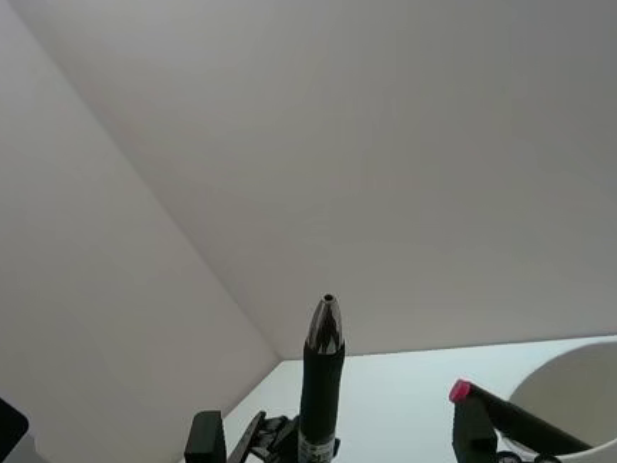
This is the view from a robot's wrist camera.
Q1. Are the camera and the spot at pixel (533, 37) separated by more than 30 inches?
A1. No.

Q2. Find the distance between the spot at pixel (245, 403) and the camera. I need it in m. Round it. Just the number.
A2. 0.89

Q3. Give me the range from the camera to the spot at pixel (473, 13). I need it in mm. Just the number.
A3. 407

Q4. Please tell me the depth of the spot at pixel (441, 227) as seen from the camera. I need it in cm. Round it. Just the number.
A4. 55

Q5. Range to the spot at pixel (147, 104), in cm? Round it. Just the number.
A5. 77

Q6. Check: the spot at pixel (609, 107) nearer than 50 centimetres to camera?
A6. Yes.

